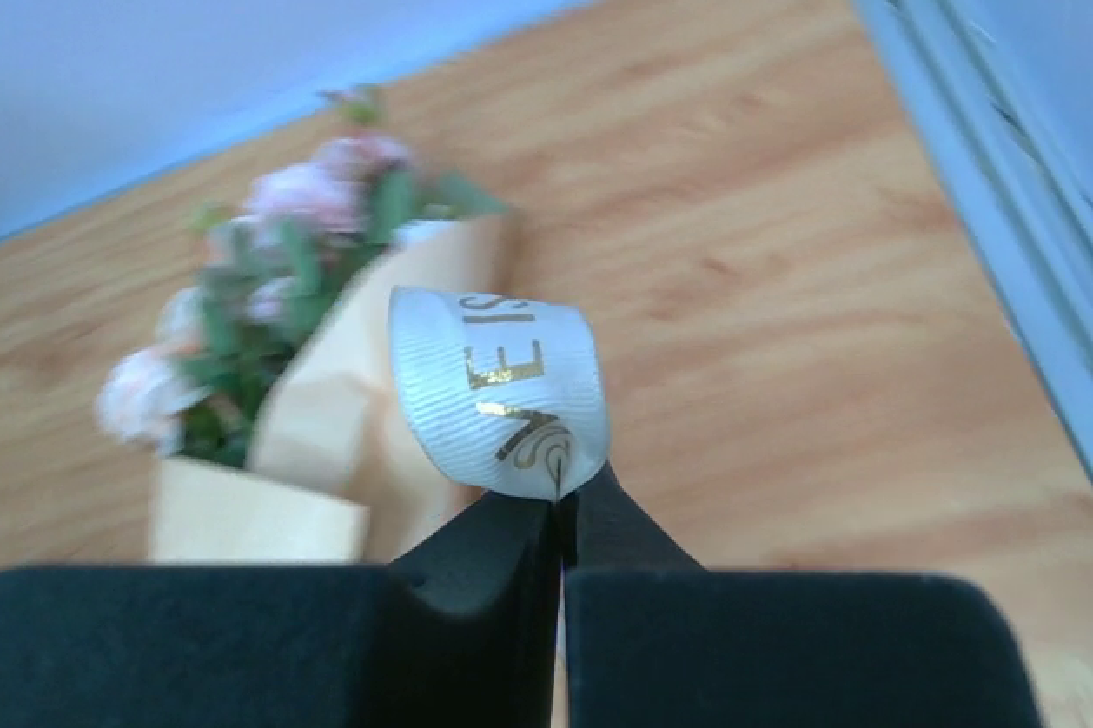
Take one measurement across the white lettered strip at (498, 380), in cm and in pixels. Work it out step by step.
True size ≈ 2.7 cm
Edge pixels: (491, 488), (505, 297)
Size in the image = √((505 − 491)² + (488 − 297)²) = 192 px
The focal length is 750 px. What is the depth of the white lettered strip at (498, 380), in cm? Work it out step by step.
Distance = focal length × true size ÷ size in the image = 750 × 2.7 ÷ 192 = 10.5 cm
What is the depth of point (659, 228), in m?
0.481
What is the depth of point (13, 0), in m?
0.526
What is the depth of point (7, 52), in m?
0.559
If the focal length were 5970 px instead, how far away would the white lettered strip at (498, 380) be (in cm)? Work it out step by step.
Distance = focal length × true size ÷ size in the image = 5970 × 2.7 ÷ 192 = 84.0 cm
